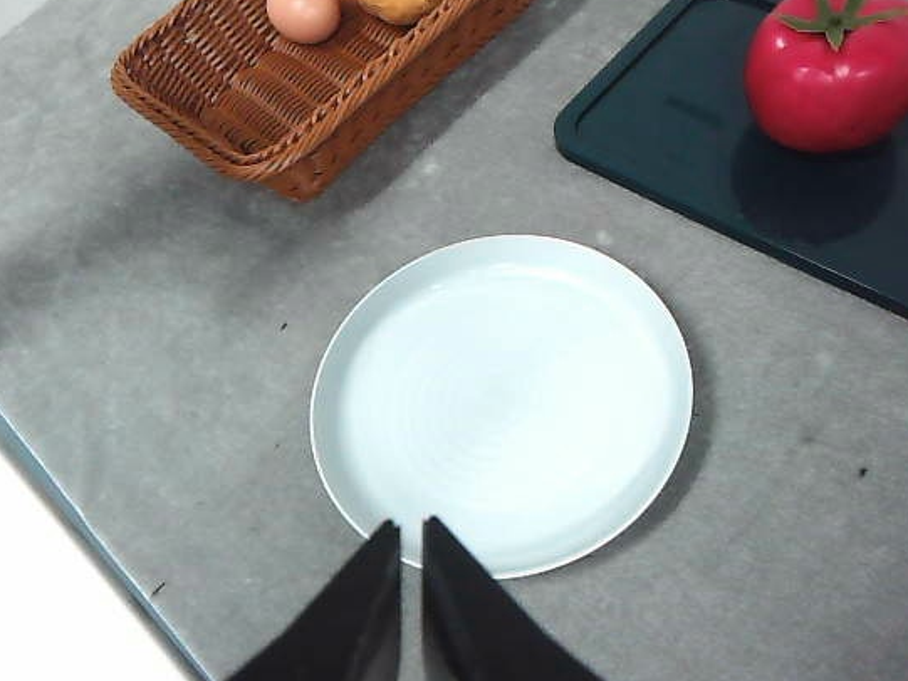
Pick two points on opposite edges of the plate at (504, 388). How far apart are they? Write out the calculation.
True span ≈ 18.5 cm
Opposite edges: (316, 378), (687, 431)
Span in the image = √((687 − 316)² + (431 − 378)²) = 375 px
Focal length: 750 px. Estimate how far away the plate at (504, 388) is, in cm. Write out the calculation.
Depth = focal length × true span ÷ span in the image = 750 × 18.5 ÷ 375 = 37.0 cm
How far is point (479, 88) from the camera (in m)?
0.501
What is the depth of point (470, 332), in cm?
40.3
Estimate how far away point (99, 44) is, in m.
0.660
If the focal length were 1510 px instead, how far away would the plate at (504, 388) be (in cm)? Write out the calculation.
Depth = focal length × true span ÷ span in the image = 1510 × 18.5 ÷ 375 = 74.5 cm
